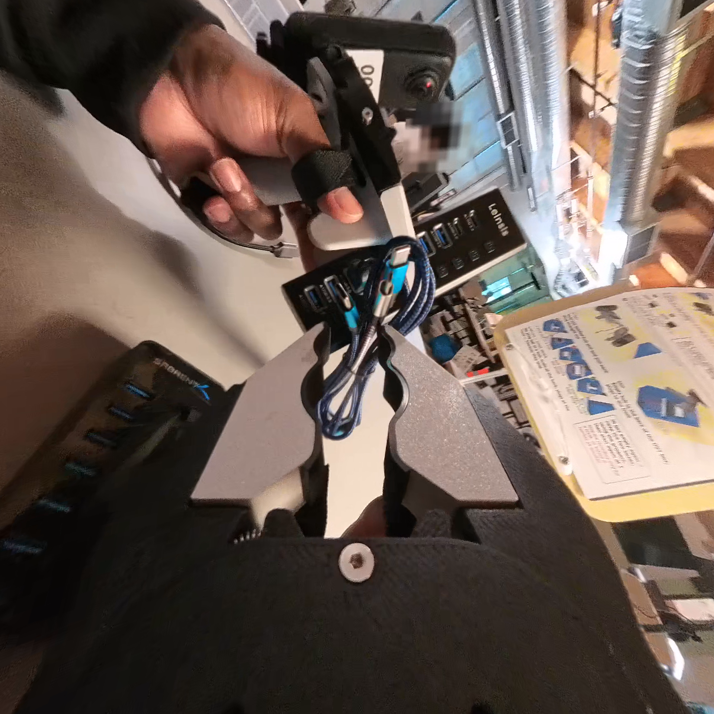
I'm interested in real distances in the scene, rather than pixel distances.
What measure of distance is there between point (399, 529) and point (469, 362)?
14.746 ft

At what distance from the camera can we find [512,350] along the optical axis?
0.509 m

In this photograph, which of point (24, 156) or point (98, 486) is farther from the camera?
point (24, 156)

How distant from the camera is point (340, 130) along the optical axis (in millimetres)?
173

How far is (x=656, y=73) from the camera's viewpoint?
2167mm

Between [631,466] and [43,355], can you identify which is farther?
[631,466]

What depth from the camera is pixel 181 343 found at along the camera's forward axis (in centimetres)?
18.6

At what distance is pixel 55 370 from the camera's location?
131mm

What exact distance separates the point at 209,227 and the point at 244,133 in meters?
0.101

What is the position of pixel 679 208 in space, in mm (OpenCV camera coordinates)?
(4091, -1889, 3791)

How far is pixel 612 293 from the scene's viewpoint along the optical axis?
0.504 m

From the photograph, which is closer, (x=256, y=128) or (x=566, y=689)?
(x=566, y=689)

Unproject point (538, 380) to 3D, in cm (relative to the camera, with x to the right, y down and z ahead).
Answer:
(29.1, 3.6, 48.0)

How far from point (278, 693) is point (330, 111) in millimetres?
230

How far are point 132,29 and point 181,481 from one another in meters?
0.205

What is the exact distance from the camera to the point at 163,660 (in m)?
0.040

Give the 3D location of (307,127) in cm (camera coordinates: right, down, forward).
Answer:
(-2.6, -12.2, 15.9)

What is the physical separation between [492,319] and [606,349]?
475.8 cm

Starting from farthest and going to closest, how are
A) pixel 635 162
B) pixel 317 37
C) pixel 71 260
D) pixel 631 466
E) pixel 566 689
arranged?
pixel 635 162
pixel 631 466
pixel 317 37
pixel 71 260
pixel 566 689

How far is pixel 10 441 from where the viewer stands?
112 mm

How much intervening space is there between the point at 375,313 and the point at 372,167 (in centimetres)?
8.8

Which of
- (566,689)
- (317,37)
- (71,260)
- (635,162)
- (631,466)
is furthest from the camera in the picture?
(635,162)

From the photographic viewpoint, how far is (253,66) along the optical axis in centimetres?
15.0
